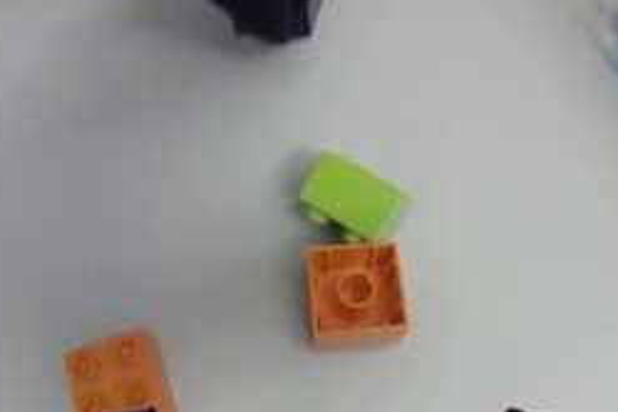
is the orange brick seen at [115, 368] left or right of the green brick seen at [351, 199] in this picture?

left

Direction in the image for moving the orange brick seen at [115, 368] to the green brick seen at [351, 199]? Answer up or down.

up

Would the green brick seen at [351, 199] turn out narrow enough for fingers spreading to 0.009 meters?

no

